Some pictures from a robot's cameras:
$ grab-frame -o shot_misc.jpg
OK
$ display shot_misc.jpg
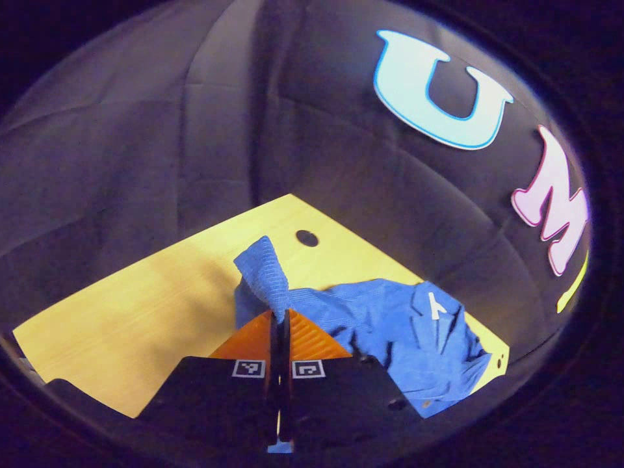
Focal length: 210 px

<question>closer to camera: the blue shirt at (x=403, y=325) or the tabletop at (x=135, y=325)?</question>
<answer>The tabletop</answer>
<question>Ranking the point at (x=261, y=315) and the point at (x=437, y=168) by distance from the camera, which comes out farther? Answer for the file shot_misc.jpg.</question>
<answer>The point at (x=437, y=168)</answer>
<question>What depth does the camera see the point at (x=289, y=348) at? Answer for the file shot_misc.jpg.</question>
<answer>9.0 cm</answer>
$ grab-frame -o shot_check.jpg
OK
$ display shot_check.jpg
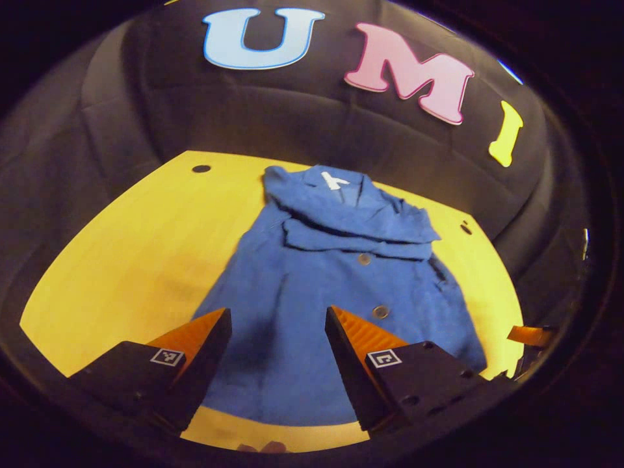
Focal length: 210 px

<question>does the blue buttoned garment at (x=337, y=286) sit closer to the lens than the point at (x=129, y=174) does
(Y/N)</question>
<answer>Y</answer>
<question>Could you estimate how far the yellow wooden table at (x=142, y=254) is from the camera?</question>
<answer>24.2 cm</answer>
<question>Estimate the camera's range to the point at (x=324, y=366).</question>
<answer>19.0 cm</answer>
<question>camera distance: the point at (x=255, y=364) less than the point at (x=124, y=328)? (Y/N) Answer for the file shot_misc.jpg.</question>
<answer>Y</answer>
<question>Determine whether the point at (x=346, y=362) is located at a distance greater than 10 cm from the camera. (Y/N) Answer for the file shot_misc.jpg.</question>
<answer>N</answer>
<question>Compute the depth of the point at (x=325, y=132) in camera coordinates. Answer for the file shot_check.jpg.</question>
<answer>48.5 cm</answer>
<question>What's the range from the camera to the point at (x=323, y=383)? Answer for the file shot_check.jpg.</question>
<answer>17.3 cm</answer>
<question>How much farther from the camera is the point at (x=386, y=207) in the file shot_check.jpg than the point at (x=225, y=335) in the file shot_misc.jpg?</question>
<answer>22.5 cm</answer>
